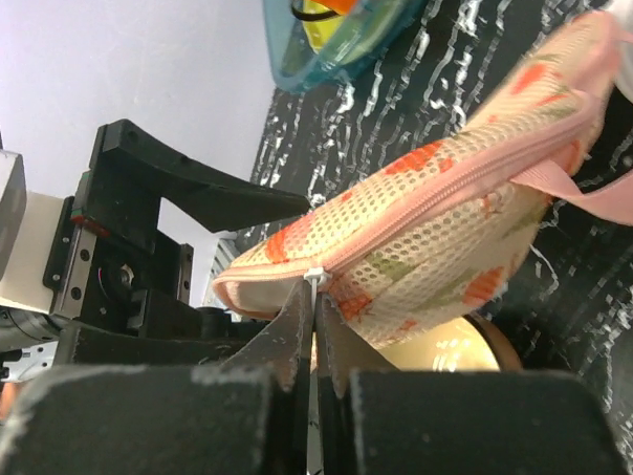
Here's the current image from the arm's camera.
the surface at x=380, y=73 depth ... 19.5 inches
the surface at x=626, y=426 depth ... 1.2 inches
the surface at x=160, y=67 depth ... 27.2 inches
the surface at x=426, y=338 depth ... 13.7 inches
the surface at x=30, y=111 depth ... 25.1 inches
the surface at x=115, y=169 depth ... 8.6 inches
